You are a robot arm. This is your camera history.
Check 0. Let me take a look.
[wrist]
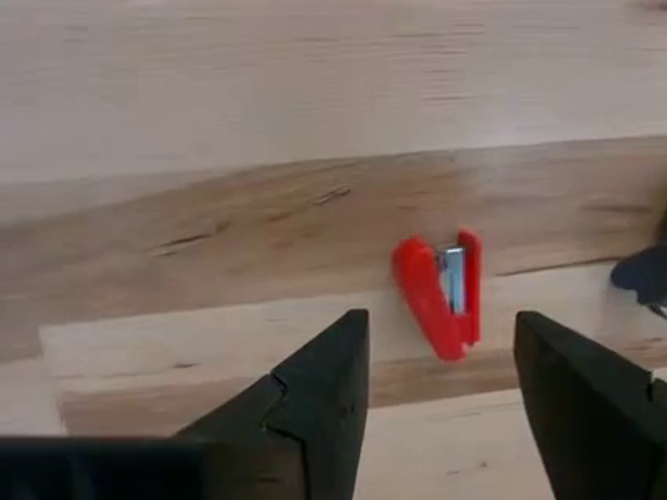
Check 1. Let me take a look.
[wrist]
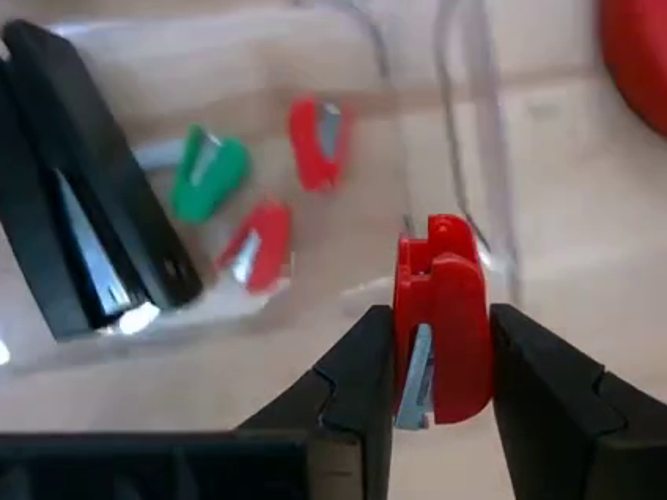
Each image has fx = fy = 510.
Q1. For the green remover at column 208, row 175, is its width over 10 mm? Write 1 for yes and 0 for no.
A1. 1

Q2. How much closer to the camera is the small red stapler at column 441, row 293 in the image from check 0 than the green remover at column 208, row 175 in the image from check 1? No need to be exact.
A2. 46 mm

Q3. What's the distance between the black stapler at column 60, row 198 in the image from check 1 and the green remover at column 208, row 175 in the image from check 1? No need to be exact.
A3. 57 mm

